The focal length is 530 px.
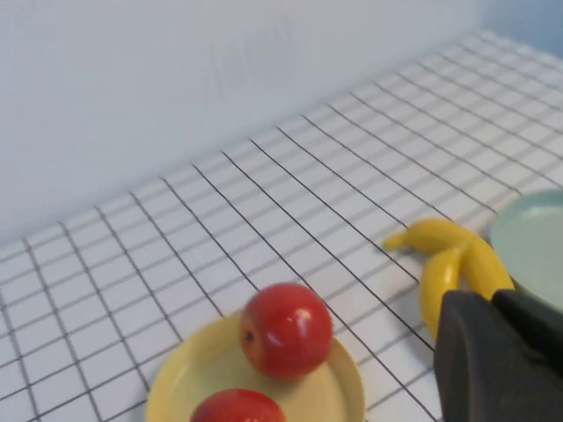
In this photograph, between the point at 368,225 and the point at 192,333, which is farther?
the point at 368,225

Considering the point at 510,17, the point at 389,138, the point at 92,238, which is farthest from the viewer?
the point at 510,17

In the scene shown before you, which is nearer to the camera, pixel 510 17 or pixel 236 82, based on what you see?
pixel 236 82

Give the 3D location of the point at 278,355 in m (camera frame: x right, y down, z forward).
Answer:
(0.000, 0.109, 0.440)

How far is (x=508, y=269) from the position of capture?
0.554 m

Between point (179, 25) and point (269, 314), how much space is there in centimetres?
37.1

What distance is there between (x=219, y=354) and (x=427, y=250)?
0.803 ft

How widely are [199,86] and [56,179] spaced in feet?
0.690

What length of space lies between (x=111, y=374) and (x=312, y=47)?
0.511 meters

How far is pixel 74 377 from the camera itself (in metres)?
0.512

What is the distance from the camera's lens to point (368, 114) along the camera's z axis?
80.5 cm

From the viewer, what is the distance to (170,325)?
54.6cm

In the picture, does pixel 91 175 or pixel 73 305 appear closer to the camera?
pixel 73 305

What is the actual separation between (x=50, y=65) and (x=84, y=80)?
0.128 ft

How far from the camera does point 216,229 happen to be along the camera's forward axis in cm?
65.1

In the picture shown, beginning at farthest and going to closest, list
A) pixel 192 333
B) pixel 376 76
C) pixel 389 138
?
1. pixel 376 76
2. pixel 389 138
3. pixel 192 333

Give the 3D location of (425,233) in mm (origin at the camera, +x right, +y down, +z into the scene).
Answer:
(156, 11, 571)

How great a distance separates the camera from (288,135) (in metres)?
0.786

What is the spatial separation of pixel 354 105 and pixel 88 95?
40.0 centimetres

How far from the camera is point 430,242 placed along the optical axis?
566 mm

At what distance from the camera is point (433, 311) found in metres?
0.489

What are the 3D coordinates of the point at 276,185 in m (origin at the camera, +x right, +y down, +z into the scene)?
(-0.003, -0.049, 0.702)

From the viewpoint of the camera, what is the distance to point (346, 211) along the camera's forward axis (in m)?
0.651
